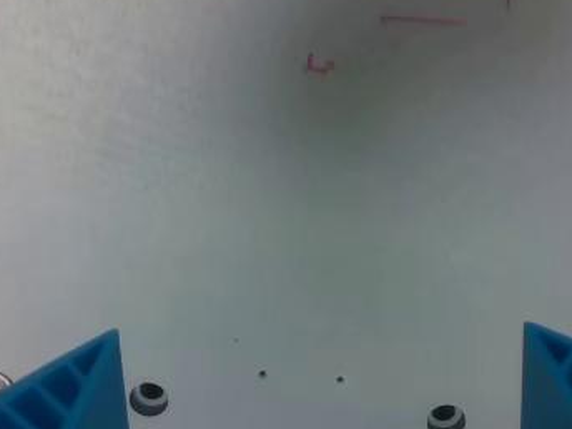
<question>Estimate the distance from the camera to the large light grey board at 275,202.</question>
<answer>I'd say 44 cm.</answer>
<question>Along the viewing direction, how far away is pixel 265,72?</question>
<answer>Somewhere near 42 cm.</answer>
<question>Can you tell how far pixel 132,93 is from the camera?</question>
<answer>It's roughly 43 cm from the lens.</answer>
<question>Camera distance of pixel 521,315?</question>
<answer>Close to 46 cm.</answer>
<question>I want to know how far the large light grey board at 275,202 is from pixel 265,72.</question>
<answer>It's about 6 cm.</answer>
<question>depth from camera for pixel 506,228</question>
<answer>Its depth is about 44 cm.</answer>
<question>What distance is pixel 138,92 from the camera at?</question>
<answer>Around 43 cm.</answer>
